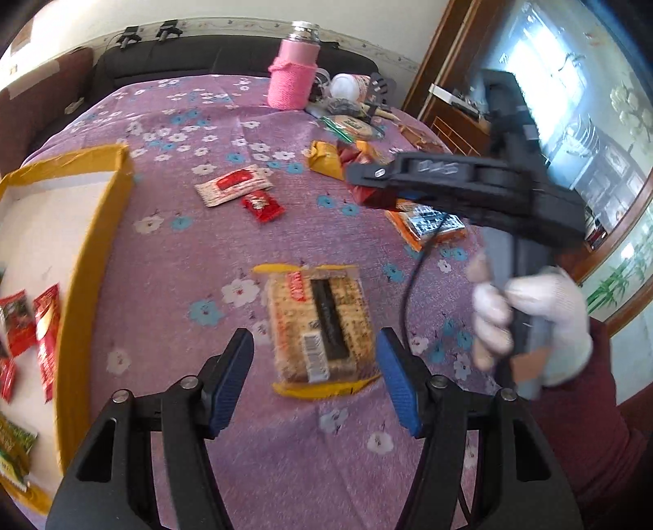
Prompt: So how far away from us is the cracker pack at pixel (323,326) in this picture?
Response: Depth: 15.5 cm.

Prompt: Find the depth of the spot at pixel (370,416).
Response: The camera is 14.1 cm from the spot at pixel (370,416).

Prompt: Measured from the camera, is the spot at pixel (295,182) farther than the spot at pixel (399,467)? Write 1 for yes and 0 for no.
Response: 1

